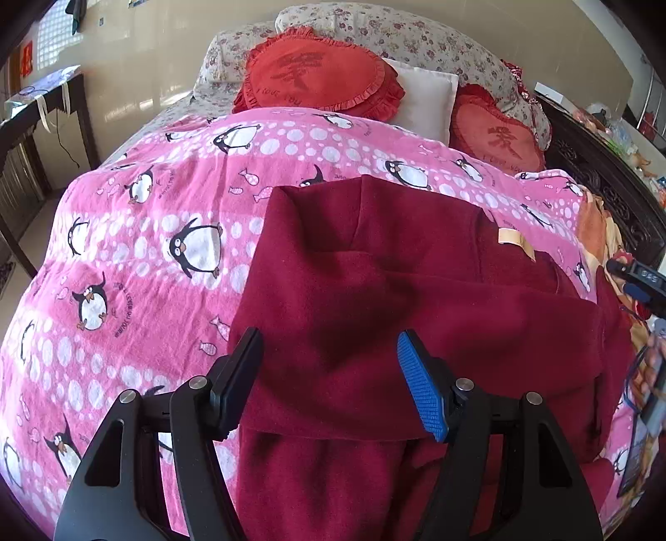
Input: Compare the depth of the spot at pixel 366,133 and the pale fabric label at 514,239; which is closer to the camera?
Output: pale fabric label at 514,239
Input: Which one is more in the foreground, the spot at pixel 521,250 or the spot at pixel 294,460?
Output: spot at pixel 294,460
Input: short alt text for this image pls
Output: Gripper facing a maroon garment on a bed
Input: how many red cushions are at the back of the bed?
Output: Two red cushions
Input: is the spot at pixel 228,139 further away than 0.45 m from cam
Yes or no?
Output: No.
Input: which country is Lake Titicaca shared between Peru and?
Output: Lake Titicaca is shared between Peru and Bolivia.
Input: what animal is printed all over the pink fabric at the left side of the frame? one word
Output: Penguin
